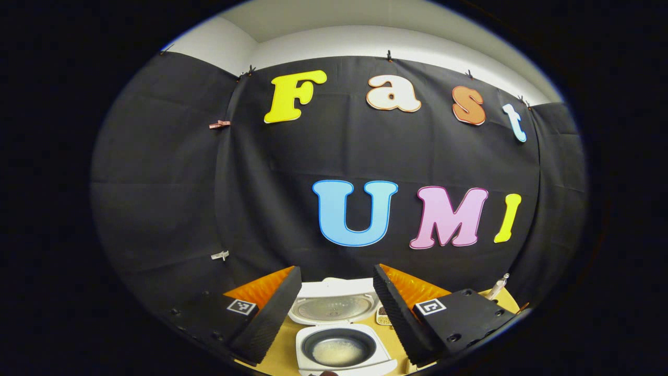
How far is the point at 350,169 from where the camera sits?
628 millimetres

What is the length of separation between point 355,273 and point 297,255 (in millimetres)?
269

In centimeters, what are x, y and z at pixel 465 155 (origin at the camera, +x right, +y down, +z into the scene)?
(55.6, -17.8, 53.0)

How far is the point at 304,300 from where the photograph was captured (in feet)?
0.893

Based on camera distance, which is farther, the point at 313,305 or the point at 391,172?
the point at 391,172

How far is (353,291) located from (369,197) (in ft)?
1.345

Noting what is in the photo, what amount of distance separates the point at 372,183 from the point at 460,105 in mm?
631

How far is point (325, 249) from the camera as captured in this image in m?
0.667

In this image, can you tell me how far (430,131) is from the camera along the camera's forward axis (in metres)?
0.565

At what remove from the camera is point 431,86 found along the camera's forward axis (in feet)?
1.806

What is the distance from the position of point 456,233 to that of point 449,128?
51.2 cm

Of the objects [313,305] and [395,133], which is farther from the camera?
[395,133]

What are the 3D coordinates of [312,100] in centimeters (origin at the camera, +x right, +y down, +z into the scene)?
(-9.8, -46.1, 63.1)

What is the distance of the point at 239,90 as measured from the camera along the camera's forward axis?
26.05 inches

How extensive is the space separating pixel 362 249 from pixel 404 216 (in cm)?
22.6

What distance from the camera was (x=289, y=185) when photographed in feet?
2.193

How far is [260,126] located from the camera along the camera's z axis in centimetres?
66.1

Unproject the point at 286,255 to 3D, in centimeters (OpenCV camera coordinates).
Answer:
(-21.3, 31.8, 67.6)

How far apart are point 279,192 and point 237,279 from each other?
1.959ft

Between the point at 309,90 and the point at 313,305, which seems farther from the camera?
the point at 309,90

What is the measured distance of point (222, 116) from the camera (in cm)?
62.8
